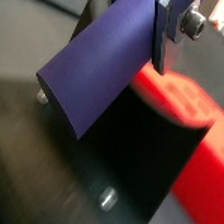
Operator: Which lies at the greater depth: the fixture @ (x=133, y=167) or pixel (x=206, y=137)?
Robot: Pixel (x=206, y=137) is the farther one.
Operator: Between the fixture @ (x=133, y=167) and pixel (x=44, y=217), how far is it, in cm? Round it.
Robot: Straight line: 7 centimetres.
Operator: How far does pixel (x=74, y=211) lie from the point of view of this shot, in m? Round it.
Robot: Estimated at 0.14 metres.
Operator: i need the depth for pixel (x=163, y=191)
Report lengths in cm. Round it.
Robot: Close to 16 centimetres.
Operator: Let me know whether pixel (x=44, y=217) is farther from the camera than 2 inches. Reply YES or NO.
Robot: YES
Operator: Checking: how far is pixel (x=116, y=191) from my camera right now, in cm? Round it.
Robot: Pixel (x=116, y=191) sits about 16 centimetres away.
